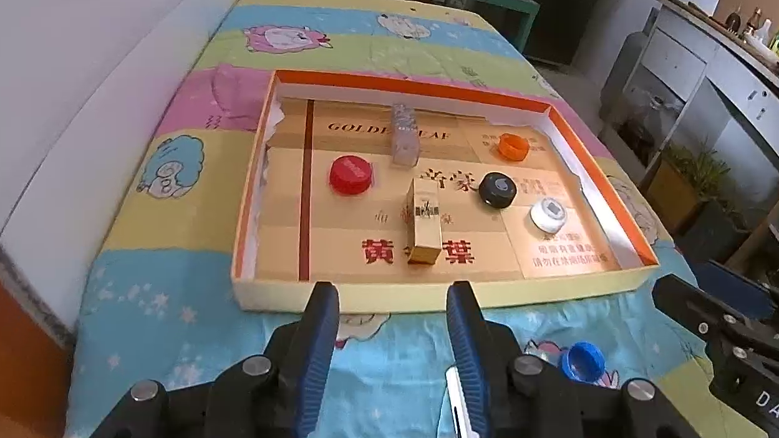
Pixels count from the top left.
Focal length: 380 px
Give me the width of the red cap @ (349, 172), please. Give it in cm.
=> 2.9 cm
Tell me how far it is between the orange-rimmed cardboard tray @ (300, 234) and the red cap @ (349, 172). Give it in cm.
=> 5.8 cm
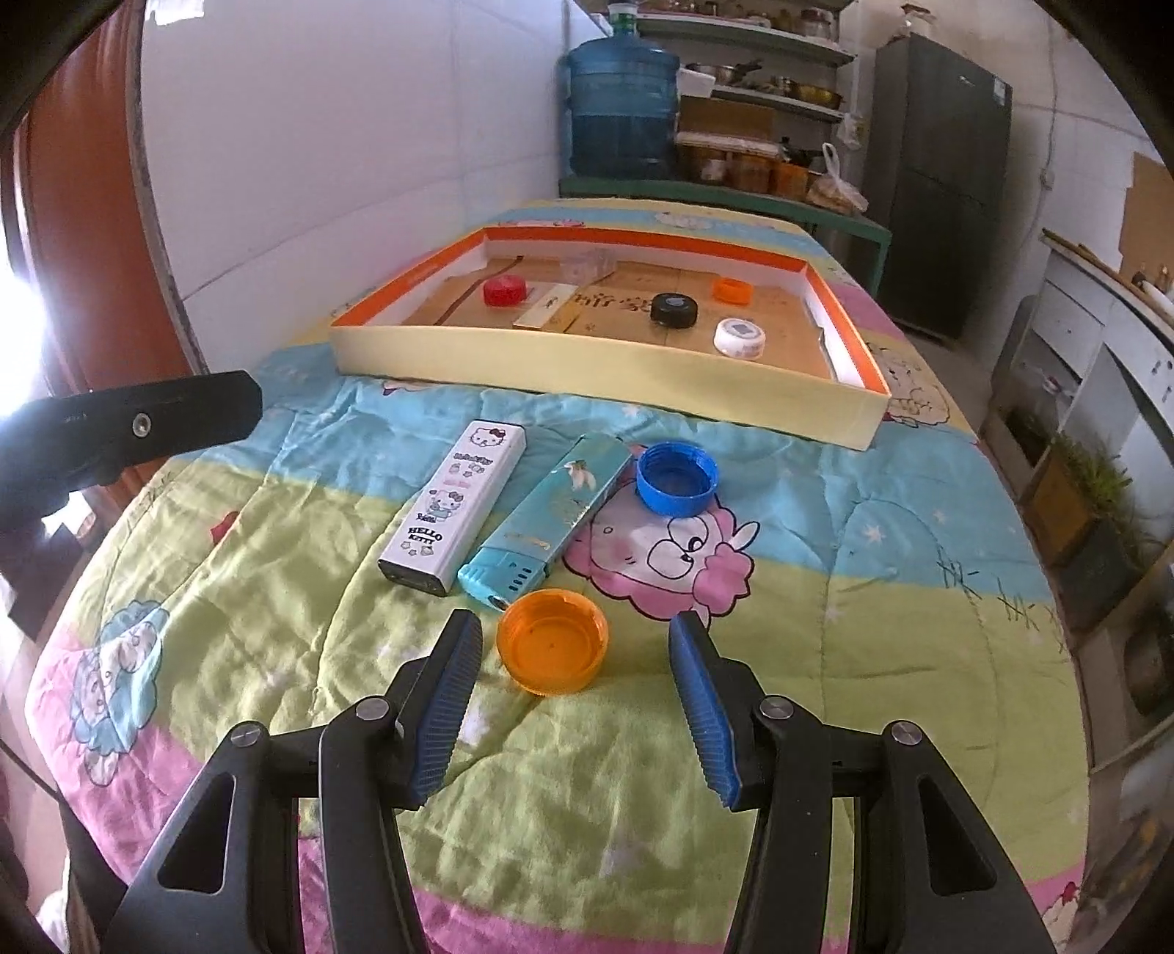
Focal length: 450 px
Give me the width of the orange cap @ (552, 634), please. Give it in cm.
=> 3.0 cm
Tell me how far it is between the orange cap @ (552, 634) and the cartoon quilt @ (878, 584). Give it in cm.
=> 12.0 cm
